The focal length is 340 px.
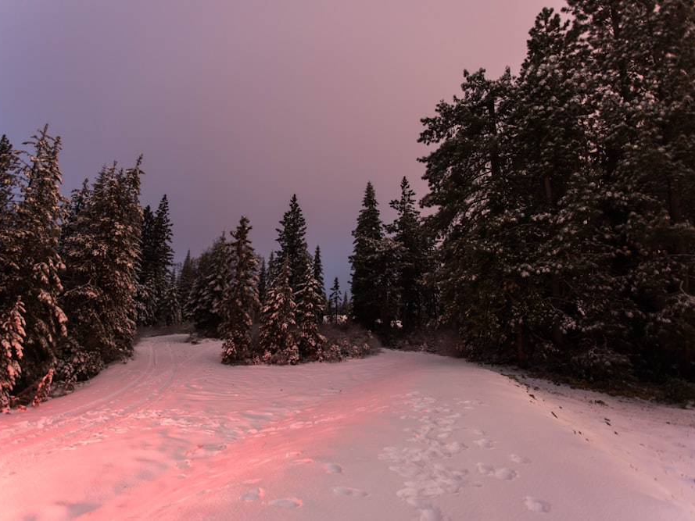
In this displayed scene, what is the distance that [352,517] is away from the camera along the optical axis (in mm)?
3223

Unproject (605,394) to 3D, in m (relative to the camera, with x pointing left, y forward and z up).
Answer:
(-8.97, 12.20, -4.67)

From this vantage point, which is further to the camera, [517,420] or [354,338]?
[354,338]

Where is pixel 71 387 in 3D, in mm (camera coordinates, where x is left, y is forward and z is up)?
(12222, 14235, -5604)

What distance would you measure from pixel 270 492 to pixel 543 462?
352 cm

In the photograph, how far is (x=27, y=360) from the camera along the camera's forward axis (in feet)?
42.4

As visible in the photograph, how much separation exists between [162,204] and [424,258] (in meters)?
40.0

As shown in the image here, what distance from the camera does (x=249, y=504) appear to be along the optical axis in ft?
11.6

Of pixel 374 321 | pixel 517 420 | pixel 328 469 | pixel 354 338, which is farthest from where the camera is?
pixel 374 321

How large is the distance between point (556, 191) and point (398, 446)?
52.2ft

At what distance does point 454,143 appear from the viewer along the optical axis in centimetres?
1762

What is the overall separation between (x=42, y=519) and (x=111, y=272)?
1813cm

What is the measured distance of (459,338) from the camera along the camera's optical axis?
2203cm

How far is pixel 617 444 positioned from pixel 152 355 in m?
26.4

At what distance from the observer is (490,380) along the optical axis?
35.2 ft

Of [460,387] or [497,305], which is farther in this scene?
[497,305]

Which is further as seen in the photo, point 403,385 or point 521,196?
point 521,196

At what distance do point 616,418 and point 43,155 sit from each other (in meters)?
22.4

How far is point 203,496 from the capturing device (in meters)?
4.04

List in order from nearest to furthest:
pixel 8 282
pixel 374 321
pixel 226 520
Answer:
pixel 226 520
pixel 8 282
pixel 374 321

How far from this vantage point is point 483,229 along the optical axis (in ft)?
53.4

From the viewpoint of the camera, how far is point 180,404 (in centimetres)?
1159

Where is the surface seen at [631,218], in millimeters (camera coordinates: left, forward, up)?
(-9870, 12248, 1473)
